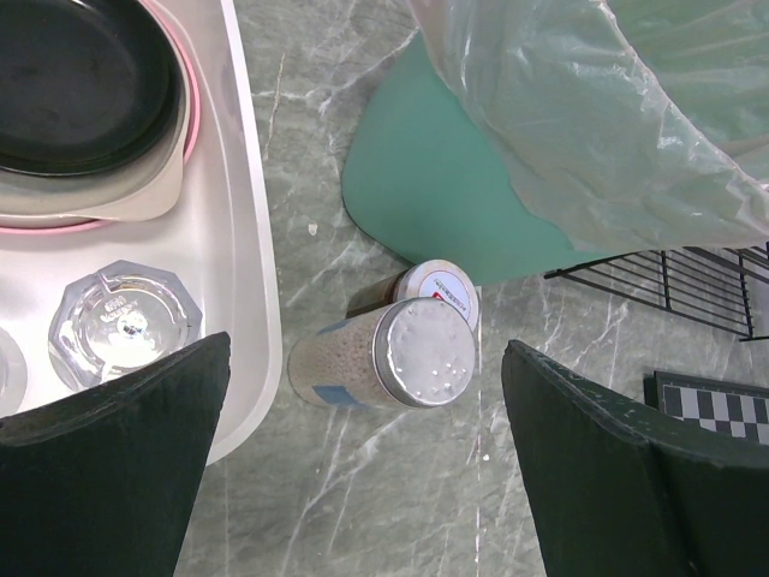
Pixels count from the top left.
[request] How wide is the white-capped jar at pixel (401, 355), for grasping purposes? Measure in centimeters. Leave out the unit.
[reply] 5.5
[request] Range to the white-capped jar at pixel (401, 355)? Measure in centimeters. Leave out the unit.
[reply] 23.3
